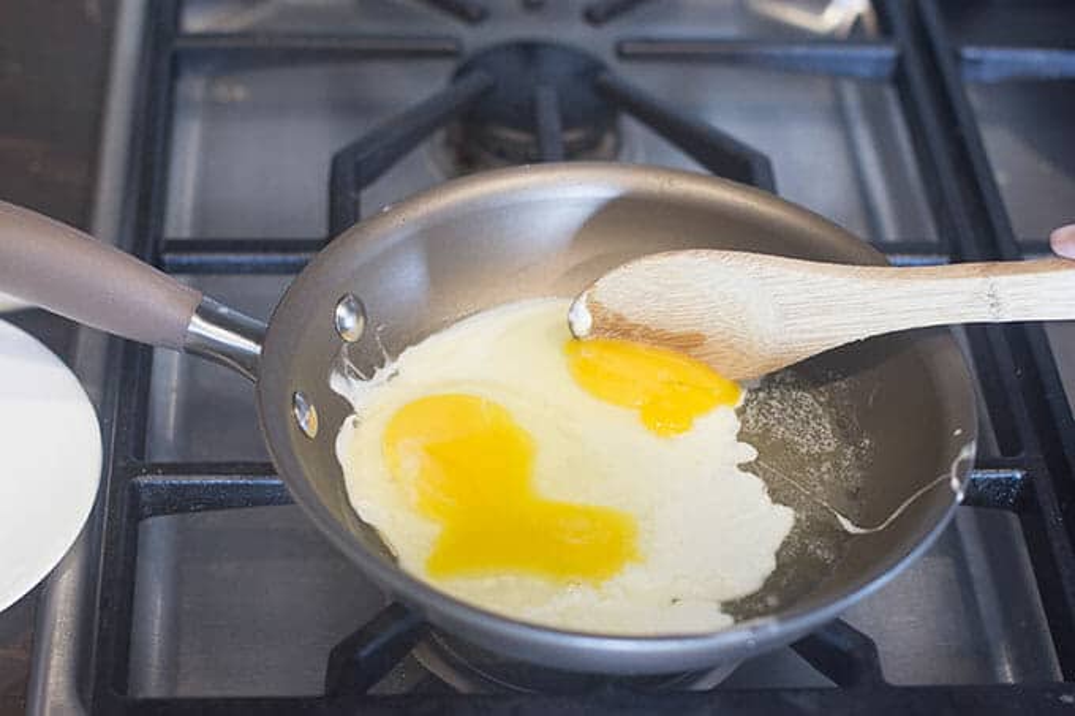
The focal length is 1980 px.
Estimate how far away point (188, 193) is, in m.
0.833
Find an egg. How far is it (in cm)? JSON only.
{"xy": [562, 476], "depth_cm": 66.8}
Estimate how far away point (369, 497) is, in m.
0.653
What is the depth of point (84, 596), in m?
0.648
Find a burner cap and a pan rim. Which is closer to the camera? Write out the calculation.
Burner cap: pixel (519, 105), depth ≈ 83.5 cm
Pan rim: pixel (566, 637), depth ≈ 56.1 cm
Compare the depths: 56.1 < 83.5
Closer: pan rim
